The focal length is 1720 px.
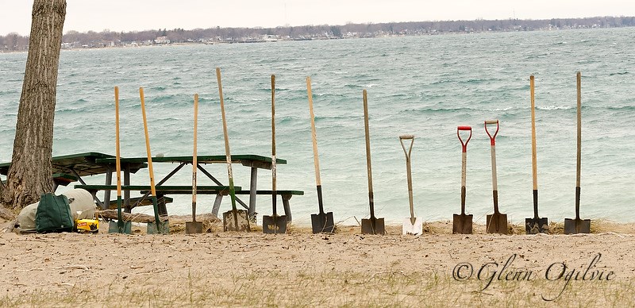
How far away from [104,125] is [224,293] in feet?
153

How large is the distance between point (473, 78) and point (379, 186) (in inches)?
1956

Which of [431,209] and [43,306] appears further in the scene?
[431,209]

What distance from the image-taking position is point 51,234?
1633cm

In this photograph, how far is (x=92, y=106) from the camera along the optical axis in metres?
70.4

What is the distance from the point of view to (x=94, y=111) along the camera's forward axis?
6681 centimetres

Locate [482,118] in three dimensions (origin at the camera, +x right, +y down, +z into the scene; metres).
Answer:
(5.05, -1.08, 52.81)

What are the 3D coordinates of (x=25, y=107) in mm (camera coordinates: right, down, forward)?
(-3274, -520, 19266)

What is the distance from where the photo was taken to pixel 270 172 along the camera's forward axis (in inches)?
1399

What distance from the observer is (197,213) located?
2559 centimetres

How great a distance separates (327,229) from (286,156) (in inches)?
894

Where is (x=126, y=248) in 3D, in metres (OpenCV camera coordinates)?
(-1.64, 0.82, 14.80)

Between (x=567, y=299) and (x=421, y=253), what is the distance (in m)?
3.36

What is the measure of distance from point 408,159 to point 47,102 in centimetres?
475

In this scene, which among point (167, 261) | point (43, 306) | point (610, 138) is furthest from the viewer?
point (610, 138)

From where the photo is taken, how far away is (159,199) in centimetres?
2083

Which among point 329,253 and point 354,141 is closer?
point 329,253

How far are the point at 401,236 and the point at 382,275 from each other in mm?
3898

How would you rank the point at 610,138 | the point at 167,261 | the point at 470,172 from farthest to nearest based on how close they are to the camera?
the point at 610,138 → the point at 470,172 → the point at 167,261

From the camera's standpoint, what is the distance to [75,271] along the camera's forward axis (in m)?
13.2

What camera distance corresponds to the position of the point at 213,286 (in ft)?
39.1

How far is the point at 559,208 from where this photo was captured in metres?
26.4

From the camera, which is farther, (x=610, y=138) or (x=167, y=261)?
(x=610, y=138)
